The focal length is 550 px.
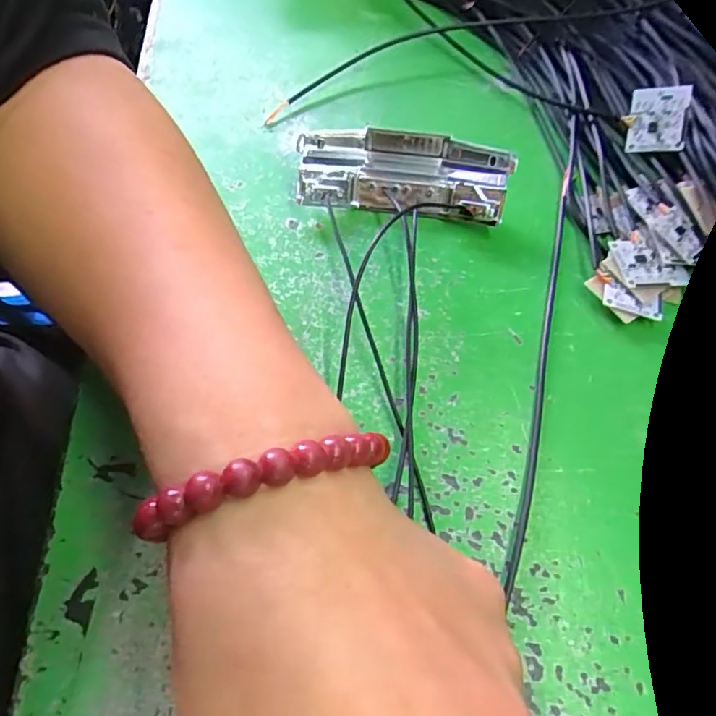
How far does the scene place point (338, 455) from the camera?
0.123 metres

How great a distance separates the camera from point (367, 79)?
1.009 feet

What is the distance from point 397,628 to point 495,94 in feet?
0.950

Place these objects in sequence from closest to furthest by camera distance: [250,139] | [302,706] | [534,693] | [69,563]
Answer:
[302,706] → [534,693] → [69,563] → [250,139]

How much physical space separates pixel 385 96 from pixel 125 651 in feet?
0.967

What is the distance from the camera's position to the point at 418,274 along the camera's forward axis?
0.248 metres

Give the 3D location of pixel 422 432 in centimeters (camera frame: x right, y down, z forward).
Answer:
(2.5, 2.9, 21.2)

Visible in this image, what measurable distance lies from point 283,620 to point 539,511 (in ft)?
0.400

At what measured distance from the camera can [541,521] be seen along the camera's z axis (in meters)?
0.196

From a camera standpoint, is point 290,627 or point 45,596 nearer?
point 290,627

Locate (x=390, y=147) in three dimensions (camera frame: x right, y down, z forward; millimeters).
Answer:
(16, -103, 267)

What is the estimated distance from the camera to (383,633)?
4.41 inches

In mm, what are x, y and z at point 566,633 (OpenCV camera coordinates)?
(69, 90, 179)

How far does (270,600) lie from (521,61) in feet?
1.054

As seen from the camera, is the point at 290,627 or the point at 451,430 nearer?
the point at 290,627

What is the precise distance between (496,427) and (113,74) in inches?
7.50

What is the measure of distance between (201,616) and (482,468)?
4.92 inches

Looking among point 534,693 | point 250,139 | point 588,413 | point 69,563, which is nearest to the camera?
point 534,693

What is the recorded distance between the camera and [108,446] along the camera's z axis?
0.213m

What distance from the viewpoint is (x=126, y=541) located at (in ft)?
0.641

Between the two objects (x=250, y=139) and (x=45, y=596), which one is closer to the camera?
(x=45, y=596)

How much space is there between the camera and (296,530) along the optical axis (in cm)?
11.4

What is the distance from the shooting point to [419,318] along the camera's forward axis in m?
0.235
